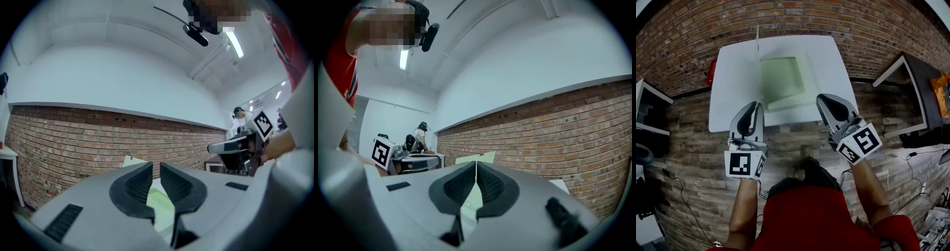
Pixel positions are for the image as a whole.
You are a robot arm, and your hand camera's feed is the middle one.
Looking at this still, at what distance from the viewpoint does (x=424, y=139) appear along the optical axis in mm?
2276

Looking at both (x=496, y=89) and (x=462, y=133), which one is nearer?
(x=496, y=89)

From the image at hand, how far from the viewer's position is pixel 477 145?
3.469 ft

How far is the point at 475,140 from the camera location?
3.607 ft

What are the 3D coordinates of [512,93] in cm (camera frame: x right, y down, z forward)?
(36.5, -32.0, 65.2)

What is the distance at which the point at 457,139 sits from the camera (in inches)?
57.89

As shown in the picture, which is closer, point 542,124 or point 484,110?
point 542,124

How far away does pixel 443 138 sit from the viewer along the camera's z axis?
2.015 m

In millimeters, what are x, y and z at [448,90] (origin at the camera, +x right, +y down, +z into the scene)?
(-839, -1089, 2076)

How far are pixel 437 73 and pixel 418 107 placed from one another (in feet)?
4.673

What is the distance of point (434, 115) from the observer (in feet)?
8.871

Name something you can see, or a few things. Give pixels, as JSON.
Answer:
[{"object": "green box", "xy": [485, 156]}]

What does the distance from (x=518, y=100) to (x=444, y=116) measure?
1751 millimetres

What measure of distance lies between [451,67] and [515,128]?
246.1 centimetres

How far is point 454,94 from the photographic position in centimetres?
162.0

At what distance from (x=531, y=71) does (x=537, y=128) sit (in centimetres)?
55.5

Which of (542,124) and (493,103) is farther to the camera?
(493,103)

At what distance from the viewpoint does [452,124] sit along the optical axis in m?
1.435
